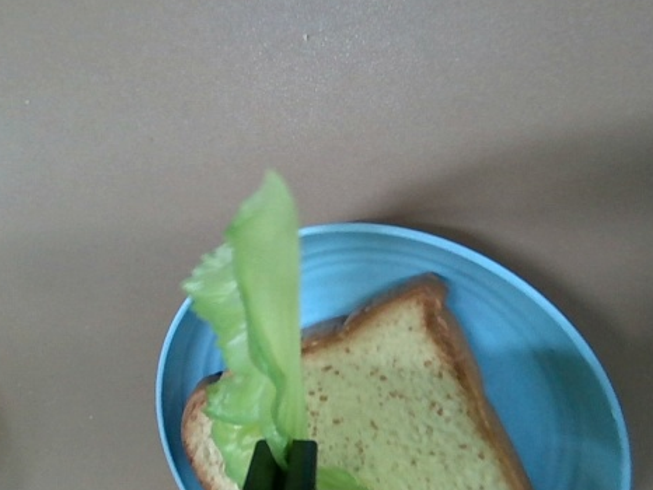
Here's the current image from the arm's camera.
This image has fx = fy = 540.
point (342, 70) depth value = 21.1 centimetres.
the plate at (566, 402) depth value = 20.8 centimetres.
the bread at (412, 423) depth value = 21.5 centimetres.
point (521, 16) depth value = 18.8 centimetres.
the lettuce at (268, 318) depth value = 15.6 centimetres.
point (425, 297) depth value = 20.3 centimetres.
